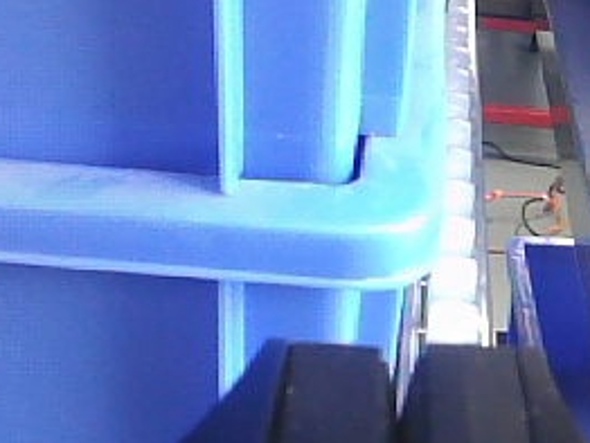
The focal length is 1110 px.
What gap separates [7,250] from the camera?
0.736 ft

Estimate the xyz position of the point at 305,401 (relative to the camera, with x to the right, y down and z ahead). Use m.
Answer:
(0.001, 0.016, 0.101)

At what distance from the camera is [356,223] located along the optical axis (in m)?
0.223

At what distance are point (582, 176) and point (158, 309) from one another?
14.77 inches

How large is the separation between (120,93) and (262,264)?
0.044m

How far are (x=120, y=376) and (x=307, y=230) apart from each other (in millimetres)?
64

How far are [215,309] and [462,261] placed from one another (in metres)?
0.249

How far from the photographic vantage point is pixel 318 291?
0.240 m

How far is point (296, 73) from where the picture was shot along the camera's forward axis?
21.8 cm

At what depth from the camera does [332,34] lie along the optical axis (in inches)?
8.44

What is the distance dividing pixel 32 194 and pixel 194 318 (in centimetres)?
4.5

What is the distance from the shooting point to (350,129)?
229 millimetres

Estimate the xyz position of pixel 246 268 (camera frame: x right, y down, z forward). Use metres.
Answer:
(-0.010, 0.010, 0.227)

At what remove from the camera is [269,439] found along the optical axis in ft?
0.308

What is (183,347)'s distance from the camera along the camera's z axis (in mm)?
251

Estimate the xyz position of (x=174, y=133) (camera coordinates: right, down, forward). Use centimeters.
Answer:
(-2.4, -1.8, 22.5)

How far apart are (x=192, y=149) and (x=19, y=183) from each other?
0.114 feet

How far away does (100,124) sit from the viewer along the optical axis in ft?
0.740
